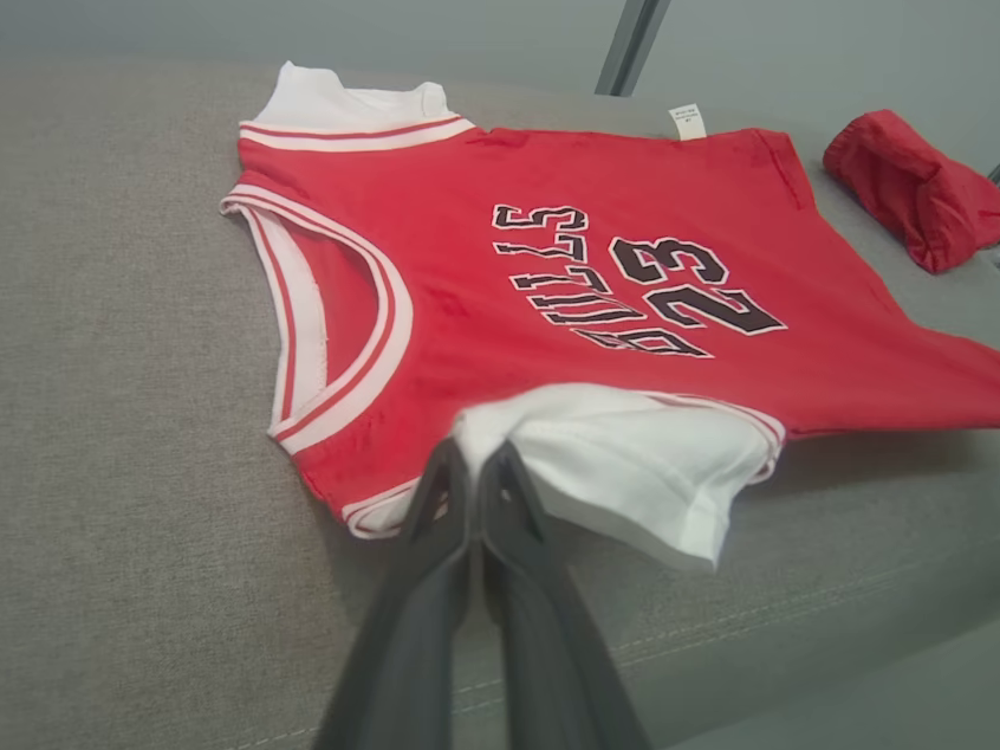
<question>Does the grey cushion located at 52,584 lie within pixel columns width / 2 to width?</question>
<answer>No.</answer>
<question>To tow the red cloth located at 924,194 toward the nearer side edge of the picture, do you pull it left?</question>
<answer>No.</answer>
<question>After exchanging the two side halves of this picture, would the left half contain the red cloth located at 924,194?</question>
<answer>Yes.</answer>
